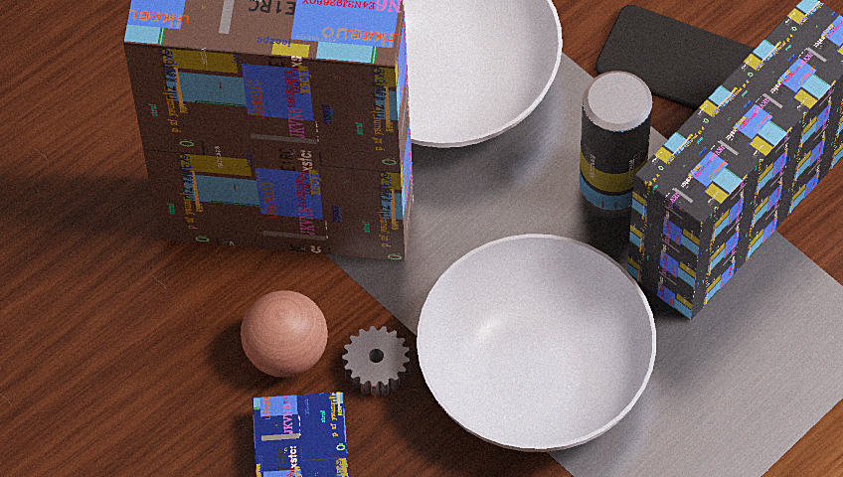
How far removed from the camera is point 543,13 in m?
2.72

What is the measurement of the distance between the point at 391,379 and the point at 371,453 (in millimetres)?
59

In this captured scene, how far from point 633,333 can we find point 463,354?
0.13 metres

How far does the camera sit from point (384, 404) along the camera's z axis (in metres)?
2.60

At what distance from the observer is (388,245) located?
8.660 ft

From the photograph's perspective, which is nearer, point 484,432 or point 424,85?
point 484,432

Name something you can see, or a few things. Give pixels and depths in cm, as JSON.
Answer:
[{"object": "phone", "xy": [670, 56], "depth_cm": 273.5}, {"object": "ball", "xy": [283, 333], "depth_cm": 256.3}]

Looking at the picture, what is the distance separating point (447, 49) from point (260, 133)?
290 mm

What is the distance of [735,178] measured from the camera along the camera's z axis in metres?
2.51

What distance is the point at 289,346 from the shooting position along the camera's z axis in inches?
100.96

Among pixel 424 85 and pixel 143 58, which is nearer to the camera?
pixel 143 58

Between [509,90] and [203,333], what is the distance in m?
0.32

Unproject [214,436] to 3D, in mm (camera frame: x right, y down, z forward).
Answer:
(-159, 152, 2593)

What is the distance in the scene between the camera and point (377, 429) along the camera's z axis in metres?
2.59

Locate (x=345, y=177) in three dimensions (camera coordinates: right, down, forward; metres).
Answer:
(-0.057, -0.046, 2.549)

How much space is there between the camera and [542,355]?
2615 millimetres

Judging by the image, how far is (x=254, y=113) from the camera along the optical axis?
2479mm
